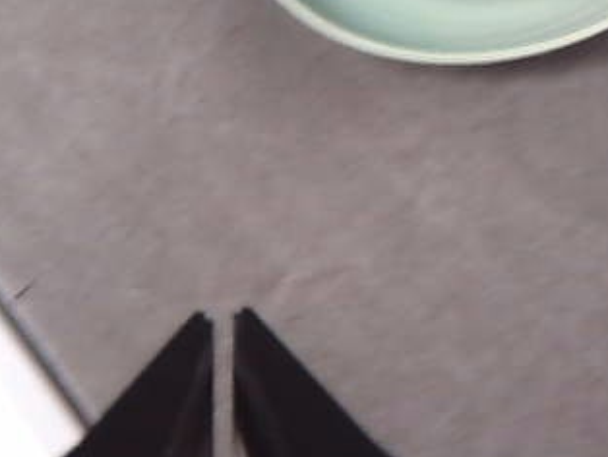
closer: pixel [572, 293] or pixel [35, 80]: pixel [572, 293]
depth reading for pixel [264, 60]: 0.360 m
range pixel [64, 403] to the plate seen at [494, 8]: 0.224 m
